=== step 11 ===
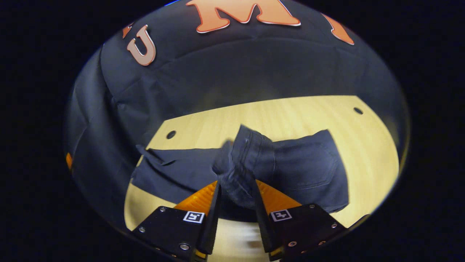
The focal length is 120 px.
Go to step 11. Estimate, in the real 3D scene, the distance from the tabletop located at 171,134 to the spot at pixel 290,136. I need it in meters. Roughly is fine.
roughly 0.48 m

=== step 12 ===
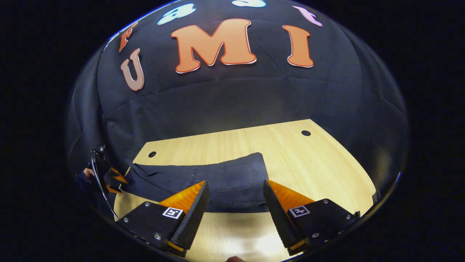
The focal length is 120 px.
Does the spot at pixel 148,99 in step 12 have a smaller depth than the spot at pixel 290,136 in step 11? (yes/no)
no

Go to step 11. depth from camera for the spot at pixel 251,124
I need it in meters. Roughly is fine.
roughly 0.39 m

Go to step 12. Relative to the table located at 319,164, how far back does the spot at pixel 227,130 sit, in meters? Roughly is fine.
roughly 0.28 m

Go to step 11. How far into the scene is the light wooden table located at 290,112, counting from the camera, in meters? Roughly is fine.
roughly 0.39 m

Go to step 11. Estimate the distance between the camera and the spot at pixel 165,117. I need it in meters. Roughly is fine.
roughly 0.58 m

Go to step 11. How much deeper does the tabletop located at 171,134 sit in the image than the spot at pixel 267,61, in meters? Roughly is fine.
roughly 0.17 m

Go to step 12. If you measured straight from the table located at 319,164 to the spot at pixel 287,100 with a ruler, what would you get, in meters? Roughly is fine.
roughly 0.37 m

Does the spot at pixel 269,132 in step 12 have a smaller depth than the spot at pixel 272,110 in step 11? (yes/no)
no

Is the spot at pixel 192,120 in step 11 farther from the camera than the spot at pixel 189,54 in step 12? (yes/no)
yes

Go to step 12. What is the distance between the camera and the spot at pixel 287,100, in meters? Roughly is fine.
roughly 0.53 m

